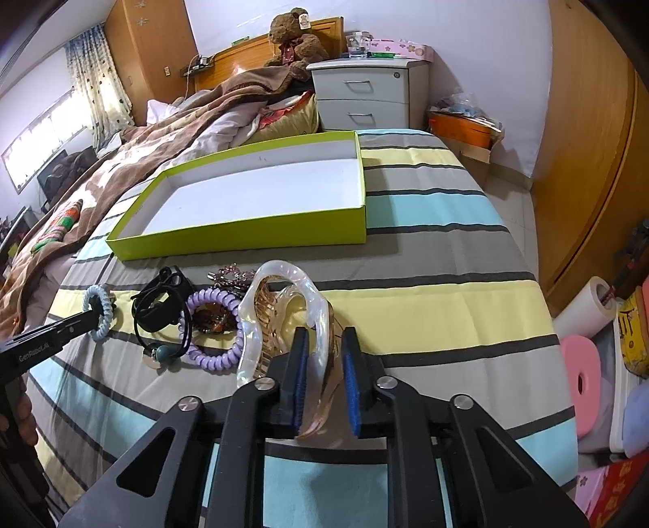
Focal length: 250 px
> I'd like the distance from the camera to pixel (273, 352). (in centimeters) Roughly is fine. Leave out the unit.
11
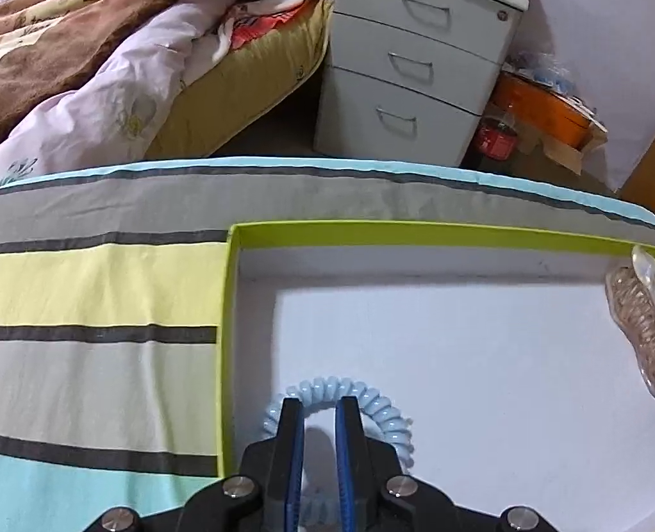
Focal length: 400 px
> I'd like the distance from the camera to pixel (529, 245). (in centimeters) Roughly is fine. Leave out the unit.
18
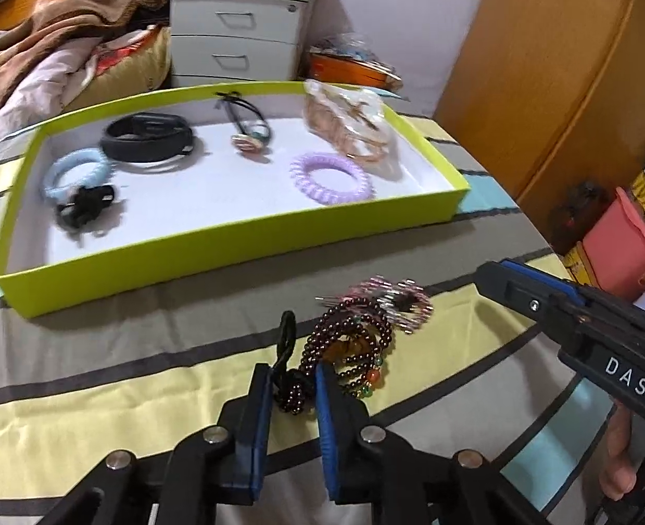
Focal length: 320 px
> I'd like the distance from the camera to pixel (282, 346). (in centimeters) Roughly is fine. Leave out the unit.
13
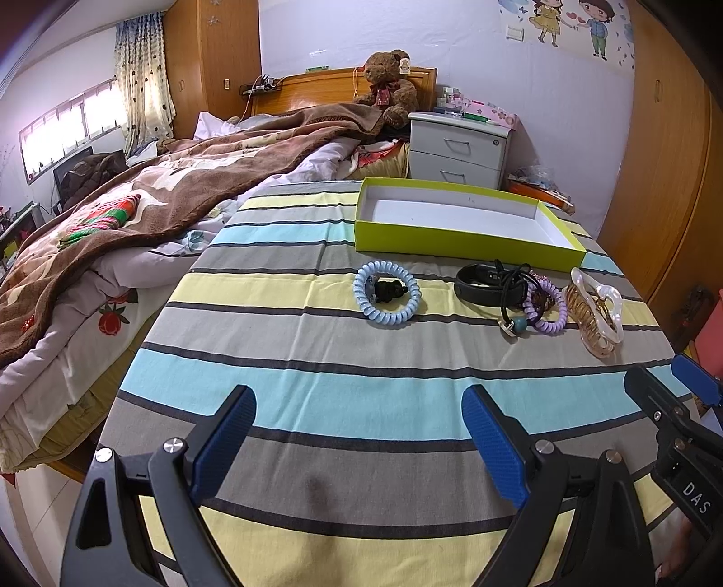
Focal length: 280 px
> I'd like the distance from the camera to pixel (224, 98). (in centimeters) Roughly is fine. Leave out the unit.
144
